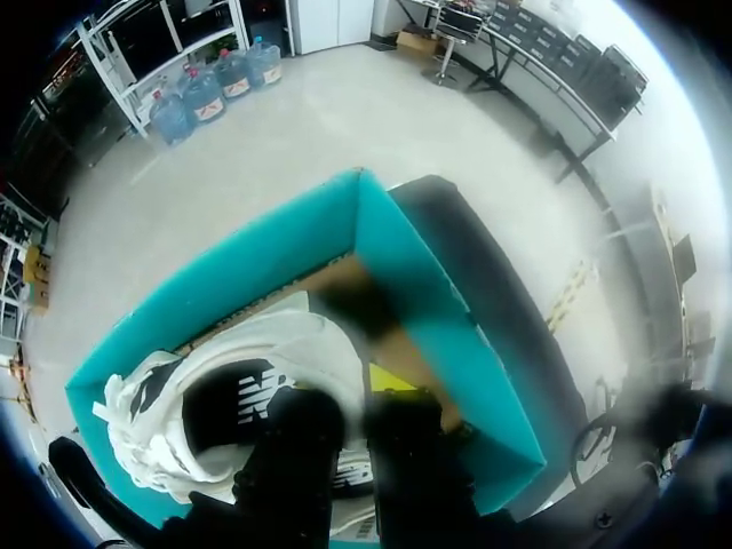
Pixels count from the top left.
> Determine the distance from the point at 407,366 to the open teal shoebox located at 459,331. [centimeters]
That's roughly 12.7 cm.
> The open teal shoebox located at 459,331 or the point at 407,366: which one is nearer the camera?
The open teal shoebox located at 459,331 is closer.
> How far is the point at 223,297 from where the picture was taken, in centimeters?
Around 19.8 cm.
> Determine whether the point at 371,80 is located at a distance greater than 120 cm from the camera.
Yes.
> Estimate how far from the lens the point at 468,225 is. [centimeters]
The depth is 32.2 cm.
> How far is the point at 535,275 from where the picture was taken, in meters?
1.163 m from the camera.
